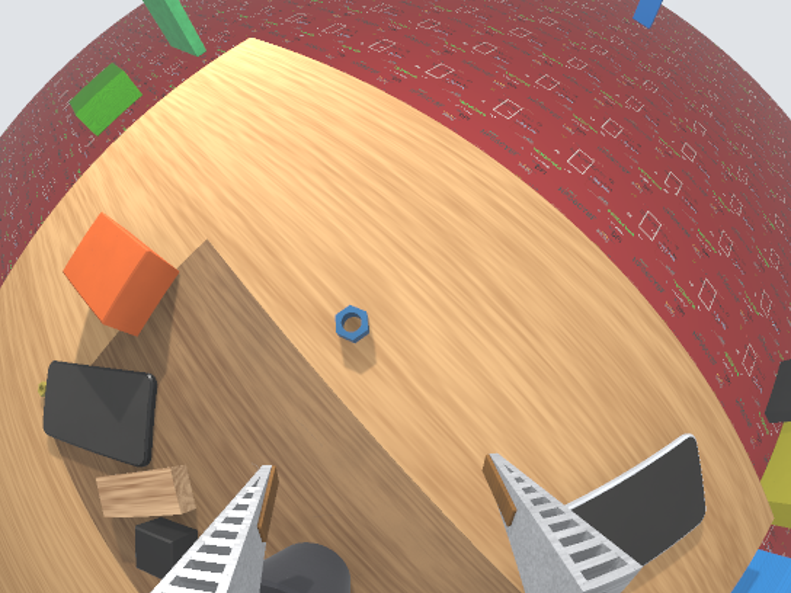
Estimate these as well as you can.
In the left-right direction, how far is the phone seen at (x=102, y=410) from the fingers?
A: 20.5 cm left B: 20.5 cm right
A

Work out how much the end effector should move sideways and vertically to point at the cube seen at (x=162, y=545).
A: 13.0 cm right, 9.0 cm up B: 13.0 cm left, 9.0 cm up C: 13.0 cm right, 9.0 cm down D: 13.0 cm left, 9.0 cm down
D

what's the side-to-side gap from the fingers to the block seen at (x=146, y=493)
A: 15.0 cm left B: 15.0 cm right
A

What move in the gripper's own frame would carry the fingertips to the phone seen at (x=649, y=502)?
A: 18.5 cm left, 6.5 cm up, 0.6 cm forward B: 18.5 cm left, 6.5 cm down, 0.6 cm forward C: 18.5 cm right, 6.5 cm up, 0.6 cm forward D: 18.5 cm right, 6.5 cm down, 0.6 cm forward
D

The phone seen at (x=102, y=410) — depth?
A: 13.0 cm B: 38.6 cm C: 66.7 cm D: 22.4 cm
D

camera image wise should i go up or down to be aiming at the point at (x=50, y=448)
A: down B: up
A

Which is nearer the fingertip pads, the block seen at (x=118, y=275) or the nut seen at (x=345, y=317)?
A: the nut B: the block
A

